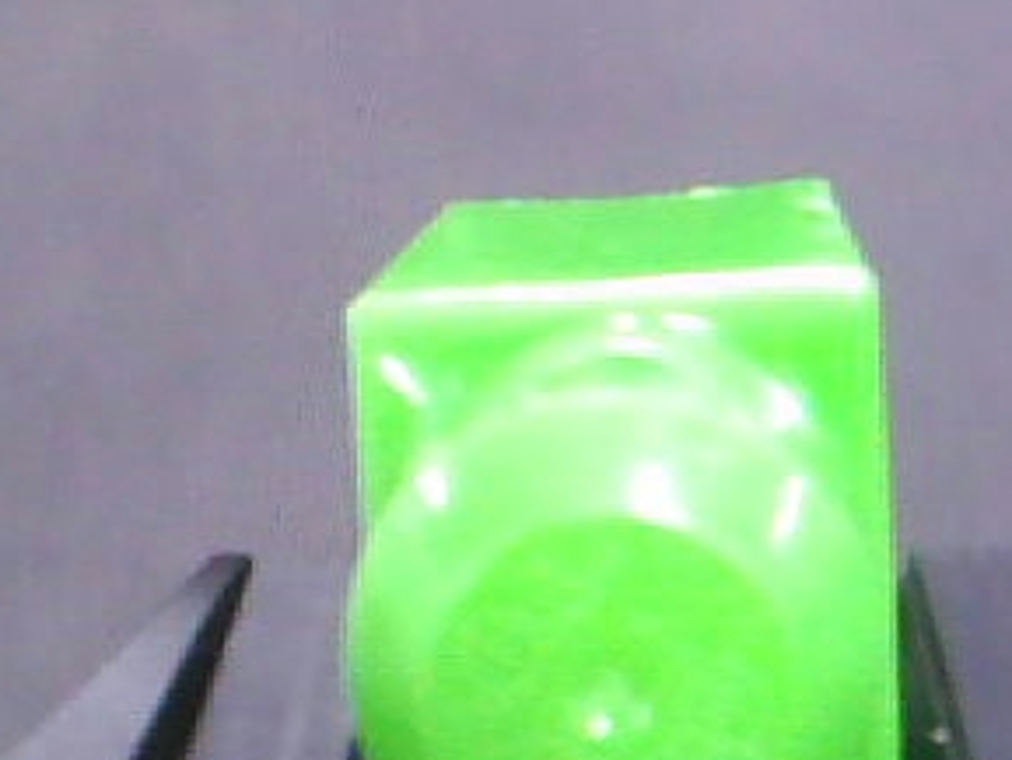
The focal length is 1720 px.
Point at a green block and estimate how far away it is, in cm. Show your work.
Location: (628, 576)
Edge pixels: (347, 648), (893, 633)
Size in the image = √((893 − 347)² + (648 − 633)²) = 546 px
Real size ≈ 3.1 cm
Distance from the camera = focal length × real size / size in the image = 1720 × 3.1 / 546 = 9.8 cm
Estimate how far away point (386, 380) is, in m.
0.108
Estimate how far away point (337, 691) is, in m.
0.104
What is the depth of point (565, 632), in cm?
9.4
